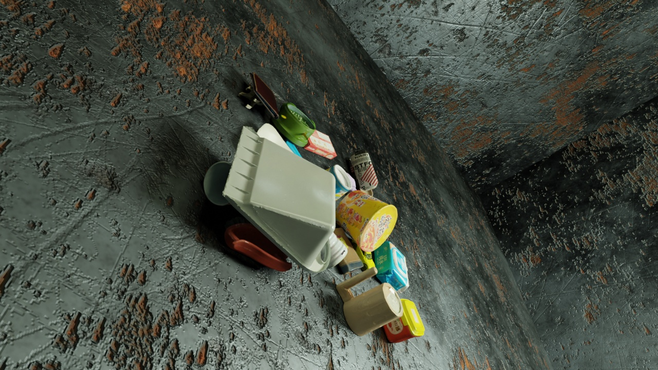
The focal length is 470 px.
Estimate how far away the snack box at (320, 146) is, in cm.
138.8
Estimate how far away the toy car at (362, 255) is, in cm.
123.1
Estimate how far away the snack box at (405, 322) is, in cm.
113.5
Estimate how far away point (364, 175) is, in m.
1.490
